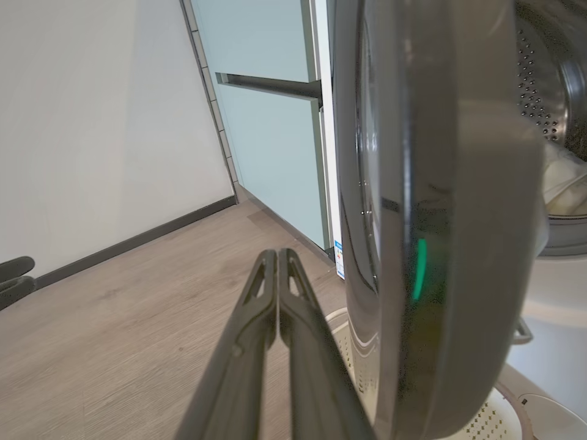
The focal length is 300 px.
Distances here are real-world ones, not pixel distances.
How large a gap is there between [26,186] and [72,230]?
0.199 meters

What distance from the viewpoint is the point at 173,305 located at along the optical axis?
0.840 m

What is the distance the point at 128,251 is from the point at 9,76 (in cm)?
64.8

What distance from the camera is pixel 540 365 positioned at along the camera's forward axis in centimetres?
39.6

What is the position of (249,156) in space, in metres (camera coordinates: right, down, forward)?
(-0.145, -0.209, 0.988)

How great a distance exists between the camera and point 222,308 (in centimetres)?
80.8

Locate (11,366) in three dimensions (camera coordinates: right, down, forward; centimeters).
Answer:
(-73.9, 38.6, 72.5)

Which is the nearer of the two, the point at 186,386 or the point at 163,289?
the point at 186,386

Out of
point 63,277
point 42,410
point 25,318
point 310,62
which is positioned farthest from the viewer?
point 63,277

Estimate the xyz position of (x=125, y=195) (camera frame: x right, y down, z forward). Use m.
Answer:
(-0.605, -0.087, 1.046)

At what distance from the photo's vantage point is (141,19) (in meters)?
0.862

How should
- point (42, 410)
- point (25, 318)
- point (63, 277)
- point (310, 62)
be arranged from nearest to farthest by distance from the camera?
point (310, 62) < point (42, 410) < point (25, 318) < point (63, 277)

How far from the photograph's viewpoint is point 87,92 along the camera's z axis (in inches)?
34.33

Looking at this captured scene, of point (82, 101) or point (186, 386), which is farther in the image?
point (82, 101)

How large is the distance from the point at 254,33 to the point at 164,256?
0.761 meters

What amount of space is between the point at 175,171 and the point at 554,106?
1.081 metres

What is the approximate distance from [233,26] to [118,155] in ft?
1.896

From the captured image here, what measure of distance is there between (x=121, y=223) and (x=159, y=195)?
0.571 ft

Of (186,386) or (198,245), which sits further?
(198,245)

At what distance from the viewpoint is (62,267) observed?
1036 millimetres

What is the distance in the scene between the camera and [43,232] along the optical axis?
0.968 metres

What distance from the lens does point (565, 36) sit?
1.718ft

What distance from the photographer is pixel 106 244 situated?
108.6 cm
